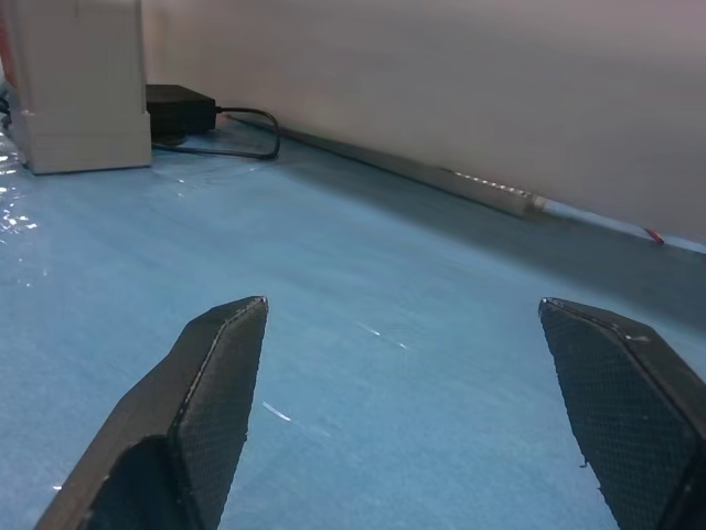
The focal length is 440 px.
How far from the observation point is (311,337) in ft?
0.957

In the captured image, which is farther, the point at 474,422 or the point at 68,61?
the point at 68,61

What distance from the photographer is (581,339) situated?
86 millimetres

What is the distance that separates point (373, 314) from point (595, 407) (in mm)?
249

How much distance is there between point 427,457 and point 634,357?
172mm

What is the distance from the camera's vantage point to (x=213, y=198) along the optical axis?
1.551 feet

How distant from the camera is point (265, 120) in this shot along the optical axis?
28.79 inches

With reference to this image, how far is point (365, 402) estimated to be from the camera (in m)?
0.248

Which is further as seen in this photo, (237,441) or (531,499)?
(531,499)

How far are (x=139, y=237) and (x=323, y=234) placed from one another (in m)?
0.169

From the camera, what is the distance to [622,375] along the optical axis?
0.073 metres

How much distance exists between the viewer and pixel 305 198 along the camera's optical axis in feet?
1.702

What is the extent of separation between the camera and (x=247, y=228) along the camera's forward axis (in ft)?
1.382

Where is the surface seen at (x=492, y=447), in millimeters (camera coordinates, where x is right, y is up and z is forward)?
(76, -99, 234)

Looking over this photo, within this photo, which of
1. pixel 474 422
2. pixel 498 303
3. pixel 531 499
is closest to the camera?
pixel 531 499

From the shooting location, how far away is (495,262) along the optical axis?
0.448 metres

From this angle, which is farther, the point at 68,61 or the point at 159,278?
the point at 68,61

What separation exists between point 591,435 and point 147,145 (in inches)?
21.25

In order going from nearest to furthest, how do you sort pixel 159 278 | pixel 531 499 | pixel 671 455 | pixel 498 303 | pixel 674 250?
pixel 671 455 → pixel 531 499 → pixel 159 278 → pixel 498 303 → pixel 674 250

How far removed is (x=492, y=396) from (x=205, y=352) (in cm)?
23.5

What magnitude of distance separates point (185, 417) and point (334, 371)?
0.683ft

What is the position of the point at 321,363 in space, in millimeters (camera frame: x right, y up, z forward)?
(-20, -61, 271)

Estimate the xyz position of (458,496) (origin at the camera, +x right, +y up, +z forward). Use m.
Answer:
(0.050, -0.110, 0.205)
